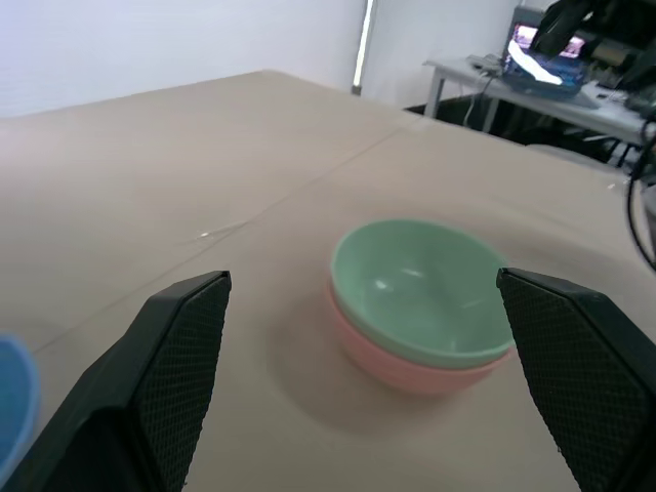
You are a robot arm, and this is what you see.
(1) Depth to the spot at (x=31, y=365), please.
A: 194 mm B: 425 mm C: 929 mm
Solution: A: 194 mm
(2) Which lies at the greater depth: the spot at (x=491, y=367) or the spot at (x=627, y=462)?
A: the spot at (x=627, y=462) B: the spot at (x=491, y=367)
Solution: B: the spot at (x=491, y=367)
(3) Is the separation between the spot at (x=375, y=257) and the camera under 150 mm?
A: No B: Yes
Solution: A: No
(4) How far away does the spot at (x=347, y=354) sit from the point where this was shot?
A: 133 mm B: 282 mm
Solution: B: 282 mm
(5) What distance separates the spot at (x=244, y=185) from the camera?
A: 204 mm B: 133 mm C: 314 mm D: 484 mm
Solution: D: 484 mm
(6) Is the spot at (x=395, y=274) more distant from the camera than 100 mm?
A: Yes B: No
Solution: A: Yes
